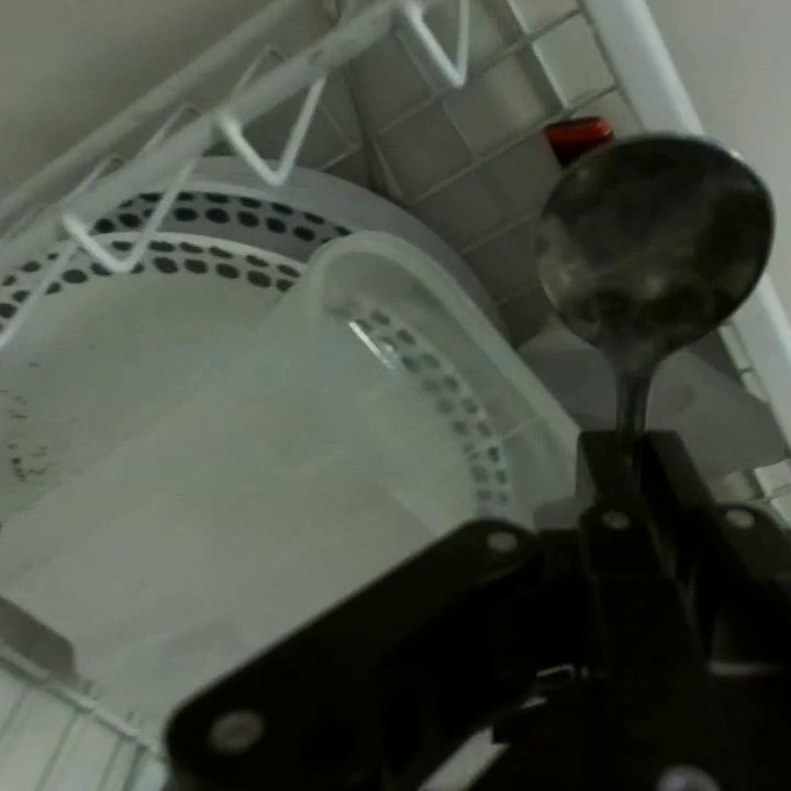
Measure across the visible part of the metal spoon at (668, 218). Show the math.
Actual span ≈ 4.6 cm
Edges: (572, 333), (727, 149)
Apparent span = √((727 - 572)² + (333 - 149)²) = 241 px
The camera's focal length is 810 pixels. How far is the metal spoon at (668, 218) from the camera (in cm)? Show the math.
Distance = focal length × actual span / apparent span = 810 × 4.6 / 241 = 15.5 cm
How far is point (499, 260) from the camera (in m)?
0.39
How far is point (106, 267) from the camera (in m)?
0.29
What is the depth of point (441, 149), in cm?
36.0
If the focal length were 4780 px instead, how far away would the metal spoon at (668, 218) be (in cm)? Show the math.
Distance = focal length × actual span / apparent span = 4780 × 4.6 / 241 = 91.2 cm
